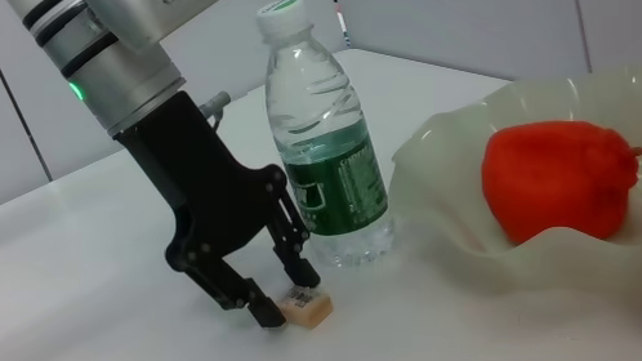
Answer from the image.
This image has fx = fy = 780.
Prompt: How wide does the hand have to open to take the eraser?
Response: 0.028 m.

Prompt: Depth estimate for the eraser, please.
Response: 0.470 m.

